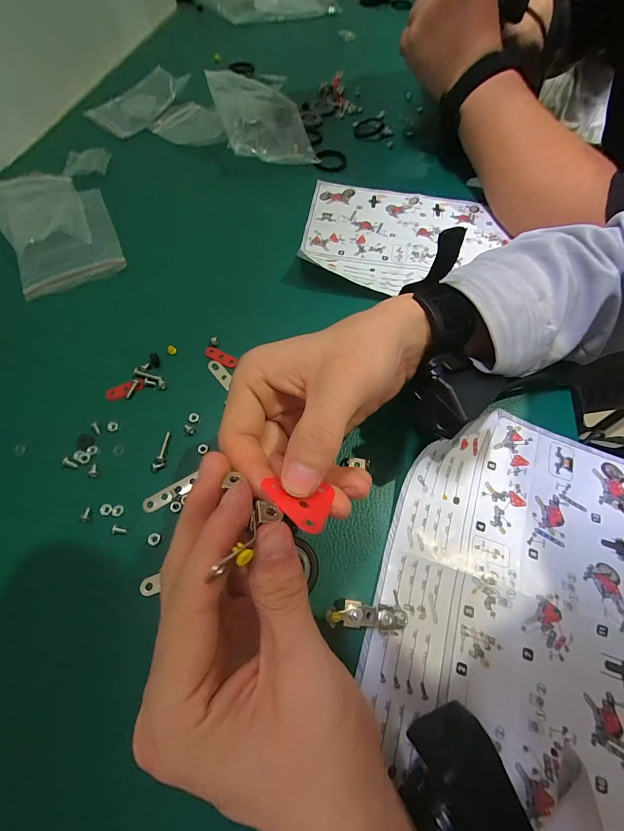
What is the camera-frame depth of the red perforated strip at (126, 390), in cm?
26.1
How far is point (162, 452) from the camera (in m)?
0.236
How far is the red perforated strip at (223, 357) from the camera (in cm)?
27.6
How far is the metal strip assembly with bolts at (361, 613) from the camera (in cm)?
19.3
